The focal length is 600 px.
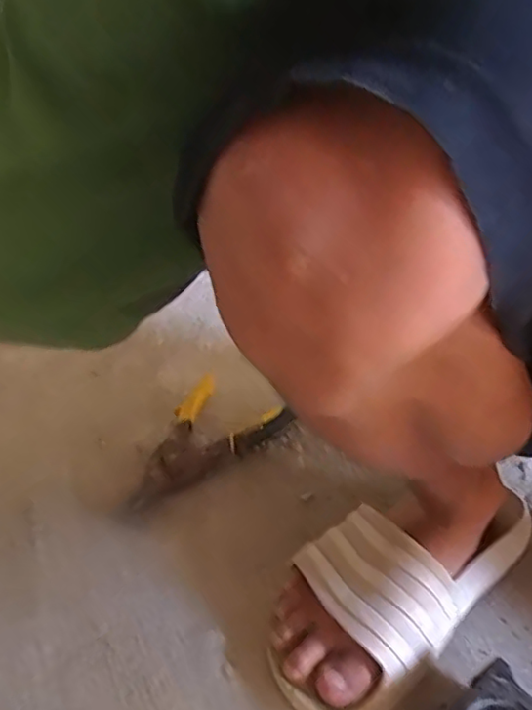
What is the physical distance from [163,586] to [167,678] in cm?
7.9

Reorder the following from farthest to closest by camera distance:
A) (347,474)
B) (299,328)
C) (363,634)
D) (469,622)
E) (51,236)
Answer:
(347,474) > (469,622) > (363,634) > (51,236) > (299,328)

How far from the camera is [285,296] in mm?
156

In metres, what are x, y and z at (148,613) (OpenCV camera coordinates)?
(-0.092, 0.202, 0.469)

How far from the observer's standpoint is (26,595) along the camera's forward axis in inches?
18.99

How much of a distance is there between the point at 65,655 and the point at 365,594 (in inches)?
8.76

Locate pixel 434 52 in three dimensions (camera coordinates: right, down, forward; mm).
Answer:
(36, -65, 130)

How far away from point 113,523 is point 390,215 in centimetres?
47.7

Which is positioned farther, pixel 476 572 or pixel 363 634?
pixel 476 572

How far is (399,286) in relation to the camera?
0.489 ft

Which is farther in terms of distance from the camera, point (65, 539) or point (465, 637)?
point (65, 539)

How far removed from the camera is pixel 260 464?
609mm

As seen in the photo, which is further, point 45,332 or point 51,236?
point 45,332

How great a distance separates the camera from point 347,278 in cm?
14.9

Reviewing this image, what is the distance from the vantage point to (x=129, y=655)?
1.434 feet

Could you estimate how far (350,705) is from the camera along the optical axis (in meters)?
0.39

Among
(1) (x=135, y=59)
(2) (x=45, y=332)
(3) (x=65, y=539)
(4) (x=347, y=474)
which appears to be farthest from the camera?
(4) (x=347, y=474)

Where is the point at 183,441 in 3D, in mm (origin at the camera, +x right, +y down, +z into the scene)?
(-86, 90, 619)

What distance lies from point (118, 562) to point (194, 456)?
131 millimetres

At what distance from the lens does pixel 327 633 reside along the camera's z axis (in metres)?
0.43

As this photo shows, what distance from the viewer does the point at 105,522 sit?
54.9 centimetres

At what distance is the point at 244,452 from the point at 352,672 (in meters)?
0.27

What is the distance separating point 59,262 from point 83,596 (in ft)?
0.99
